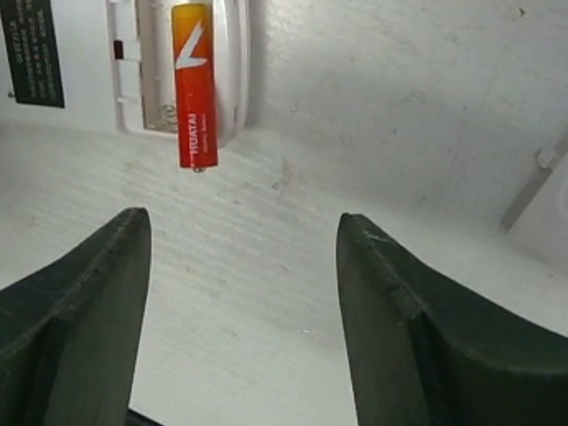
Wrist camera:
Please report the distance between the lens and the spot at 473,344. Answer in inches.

Somewhere near 3.0 in.

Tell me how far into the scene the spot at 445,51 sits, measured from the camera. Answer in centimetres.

Close to 16.3 cm.

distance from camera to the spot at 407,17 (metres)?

I'd estimate 0.161 m.

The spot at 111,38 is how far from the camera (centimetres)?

It's about 16.6 cm away.

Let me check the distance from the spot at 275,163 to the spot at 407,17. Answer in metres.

Around 0.057 m, point to point.

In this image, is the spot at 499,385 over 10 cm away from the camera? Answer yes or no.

No.

